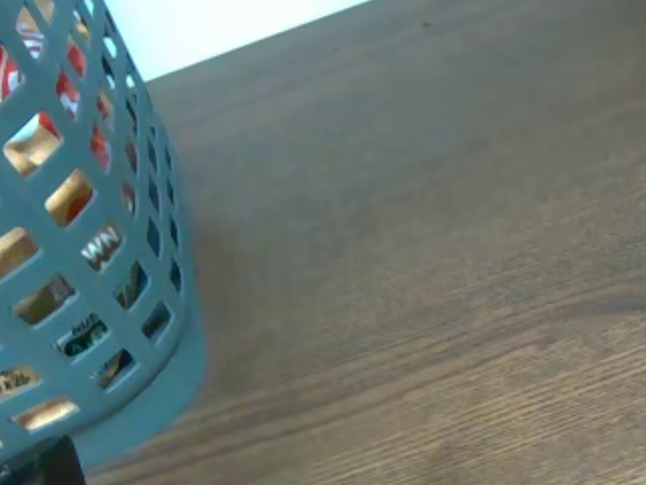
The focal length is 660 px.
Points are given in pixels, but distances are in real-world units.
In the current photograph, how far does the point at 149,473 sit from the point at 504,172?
231 mm

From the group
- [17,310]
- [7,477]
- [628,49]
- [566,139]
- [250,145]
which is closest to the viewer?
[7,477]

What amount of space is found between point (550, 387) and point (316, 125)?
0.269 metres

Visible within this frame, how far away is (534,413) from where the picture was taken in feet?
0.808

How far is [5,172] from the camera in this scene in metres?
0.221

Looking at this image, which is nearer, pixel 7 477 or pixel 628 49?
pixel 7 477

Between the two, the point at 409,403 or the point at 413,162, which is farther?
the point at 413,162

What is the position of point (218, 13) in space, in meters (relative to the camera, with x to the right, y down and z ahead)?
(-0.089, -0.202, 0.595)

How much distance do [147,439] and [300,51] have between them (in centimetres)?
35.7

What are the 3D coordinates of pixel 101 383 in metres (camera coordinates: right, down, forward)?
(-0.088, 0.058, 0.287)

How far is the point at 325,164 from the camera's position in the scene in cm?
42.4

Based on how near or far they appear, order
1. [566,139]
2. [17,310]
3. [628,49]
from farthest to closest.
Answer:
[628,49] > [566,139] > [17,310]

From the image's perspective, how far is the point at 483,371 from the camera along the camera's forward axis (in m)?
0.270

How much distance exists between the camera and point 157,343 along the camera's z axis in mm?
305

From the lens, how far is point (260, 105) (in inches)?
20.19

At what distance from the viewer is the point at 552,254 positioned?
0.983 feet

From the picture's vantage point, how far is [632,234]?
0.951ft

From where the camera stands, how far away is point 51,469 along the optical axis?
9.3 cm

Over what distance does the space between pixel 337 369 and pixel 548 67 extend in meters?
0.254

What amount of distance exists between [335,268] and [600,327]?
0.142 metres

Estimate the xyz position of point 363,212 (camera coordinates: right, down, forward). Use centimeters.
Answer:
(2.4, -1.7, 37.4)

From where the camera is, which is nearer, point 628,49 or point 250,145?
point 628,49

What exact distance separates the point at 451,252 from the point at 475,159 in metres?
0.075
